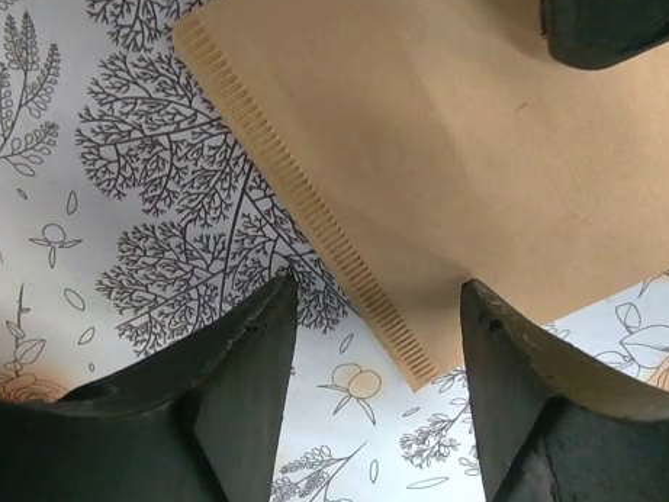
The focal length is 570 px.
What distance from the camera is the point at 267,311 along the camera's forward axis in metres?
0.118

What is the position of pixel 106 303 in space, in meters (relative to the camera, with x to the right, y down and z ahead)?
(-0.062, 0.014, 0.161)

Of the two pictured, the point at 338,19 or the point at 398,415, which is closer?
the point at 338,19

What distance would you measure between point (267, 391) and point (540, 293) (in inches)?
3.07

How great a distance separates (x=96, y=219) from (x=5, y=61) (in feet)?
0.135

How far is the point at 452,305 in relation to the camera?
0.153m

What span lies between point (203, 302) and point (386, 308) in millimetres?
50

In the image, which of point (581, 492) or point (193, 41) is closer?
point (581, 492)

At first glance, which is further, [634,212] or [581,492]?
[634,212]

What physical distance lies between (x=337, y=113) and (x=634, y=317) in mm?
100

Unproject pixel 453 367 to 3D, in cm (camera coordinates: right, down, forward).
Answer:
(3.5, 3.4, 16.4)

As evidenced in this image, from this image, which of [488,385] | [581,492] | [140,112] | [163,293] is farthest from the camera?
[163,293]

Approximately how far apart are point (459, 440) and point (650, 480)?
136 mm

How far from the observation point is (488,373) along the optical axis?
11.3cm

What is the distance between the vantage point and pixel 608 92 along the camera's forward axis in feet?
0.403

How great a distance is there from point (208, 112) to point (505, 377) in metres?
0.087

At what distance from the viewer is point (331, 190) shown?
139 mm

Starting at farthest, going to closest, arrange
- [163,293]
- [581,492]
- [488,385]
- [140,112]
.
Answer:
[163,293] → [140,112] → [488,385] → [581,492]

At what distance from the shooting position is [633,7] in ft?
0.256

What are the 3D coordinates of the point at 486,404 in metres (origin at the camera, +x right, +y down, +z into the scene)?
(0.031, 0.031, 0.115)

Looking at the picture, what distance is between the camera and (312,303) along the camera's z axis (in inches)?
6.16

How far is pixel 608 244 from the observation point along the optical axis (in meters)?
0.141

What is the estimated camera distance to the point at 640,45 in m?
0.087
